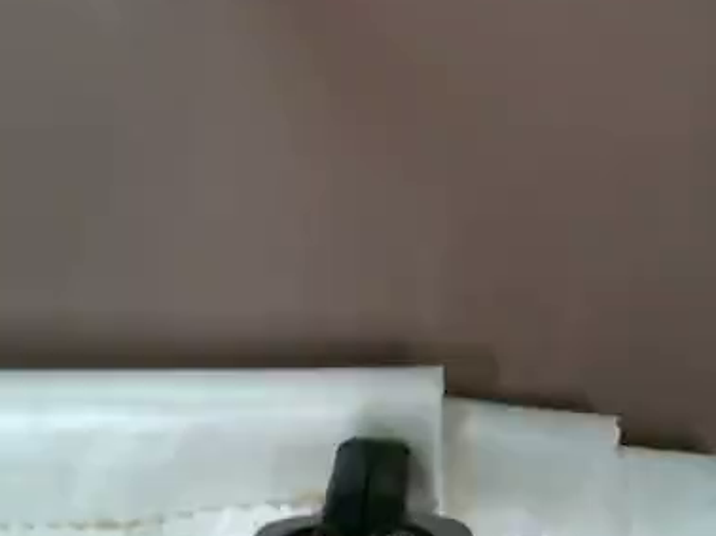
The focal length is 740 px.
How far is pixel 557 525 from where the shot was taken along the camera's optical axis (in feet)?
0.50

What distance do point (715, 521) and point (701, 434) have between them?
0.02m

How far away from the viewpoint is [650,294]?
0.16 m

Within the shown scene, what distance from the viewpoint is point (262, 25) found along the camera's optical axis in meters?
0.18

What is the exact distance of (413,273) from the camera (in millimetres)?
170

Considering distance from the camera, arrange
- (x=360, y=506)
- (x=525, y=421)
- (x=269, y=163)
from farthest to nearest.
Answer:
(x=269, y=163) → (x=525, y=421) → (x=360, y=506)

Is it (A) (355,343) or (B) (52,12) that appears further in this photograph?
(B) (52,12)

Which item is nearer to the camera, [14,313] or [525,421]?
[525,421]

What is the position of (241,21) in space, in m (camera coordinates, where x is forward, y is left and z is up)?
(0.183, 0.029, 0.062)

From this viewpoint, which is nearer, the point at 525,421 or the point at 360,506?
the point at 360,506

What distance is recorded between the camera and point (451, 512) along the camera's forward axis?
0.517ft

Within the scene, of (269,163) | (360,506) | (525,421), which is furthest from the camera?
(269,163)

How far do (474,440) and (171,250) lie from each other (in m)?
0.09

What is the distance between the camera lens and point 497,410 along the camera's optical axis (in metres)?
0.16

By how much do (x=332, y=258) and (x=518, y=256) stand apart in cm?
4.3

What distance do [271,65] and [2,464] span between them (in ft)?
0.36

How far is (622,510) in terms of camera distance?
0.15 m

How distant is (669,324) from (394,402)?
0.204 ft

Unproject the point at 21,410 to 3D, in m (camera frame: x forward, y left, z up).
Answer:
(0.170, 0.074, -0.031)

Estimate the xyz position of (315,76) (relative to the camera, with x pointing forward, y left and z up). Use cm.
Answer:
(17.8, 1.0, 4.7)

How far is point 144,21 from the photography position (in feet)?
0.62

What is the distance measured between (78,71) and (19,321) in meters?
0.06

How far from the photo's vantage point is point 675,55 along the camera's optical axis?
16.1 cm
